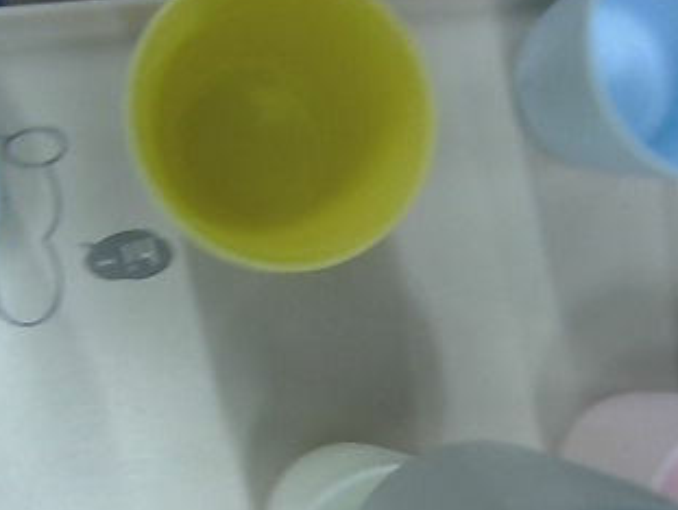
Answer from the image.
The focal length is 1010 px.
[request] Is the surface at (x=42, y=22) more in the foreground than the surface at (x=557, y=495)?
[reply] No.
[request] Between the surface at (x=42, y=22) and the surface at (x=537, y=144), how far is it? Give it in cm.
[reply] 16.4 centimetres.
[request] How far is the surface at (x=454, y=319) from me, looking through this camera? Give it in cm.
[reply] 34.4 centimetres.
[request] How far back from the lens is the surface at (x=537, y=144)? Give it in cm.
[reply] 34.7 centimetres.
